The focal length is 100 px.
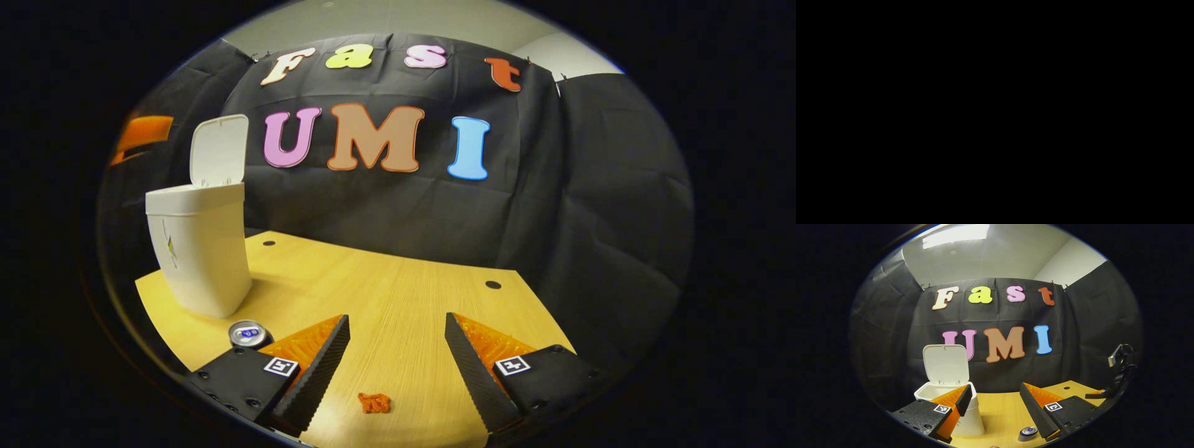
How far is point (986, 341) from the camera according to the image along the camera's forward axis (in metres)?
0.777

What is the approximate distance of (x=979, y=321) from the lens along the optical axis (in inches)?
31.52

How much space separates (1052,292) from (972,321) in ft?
2.919

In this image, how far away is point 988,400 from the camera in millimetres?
556

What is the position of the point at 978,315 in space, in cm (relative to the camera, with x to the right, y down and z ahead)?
(-13.7, -20.5, 81.2)

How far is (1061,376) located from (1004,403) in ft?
1.890

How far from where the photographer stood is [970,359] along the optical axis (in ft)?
2.478

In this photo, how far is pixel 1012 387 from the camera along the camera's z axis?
0.742m

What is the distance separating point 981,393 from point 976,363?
11.78 inches

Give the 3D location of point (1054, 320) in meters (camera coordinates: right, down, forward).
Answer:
(0.533, -0.166, 0.767)

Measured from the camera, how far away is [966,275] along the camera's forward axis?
5.628 feet

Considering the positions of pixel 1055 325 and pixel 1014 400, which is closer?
pixel 1014 400

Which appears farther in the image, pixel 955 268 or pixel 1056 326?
pixel 955 268

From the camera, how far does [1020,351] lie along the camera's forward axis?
2.535ft

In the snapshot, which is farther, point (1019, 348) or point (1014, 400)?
point (1019, 348)

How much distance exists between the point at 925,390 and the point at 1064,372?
1.001 m

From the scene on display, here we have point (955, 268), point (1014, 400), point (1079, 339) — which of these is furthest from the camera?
point (955, 268)

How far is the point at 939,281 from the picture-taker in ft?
5.689

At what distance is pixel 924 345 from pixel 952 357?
605 mm

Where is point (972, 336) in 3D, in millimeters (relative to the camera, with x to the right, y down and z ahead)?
(-180, -3, 776)

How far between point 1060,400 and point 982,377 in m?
0.757

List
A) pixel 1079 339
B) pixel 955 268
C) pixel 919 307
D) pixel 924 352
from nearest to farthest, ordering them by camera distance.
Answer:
1. pixel 924 352
2. pixel 1079 339
3. pixel 919 307
4. pixel 955 268

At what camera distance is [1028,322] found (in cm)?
79.1
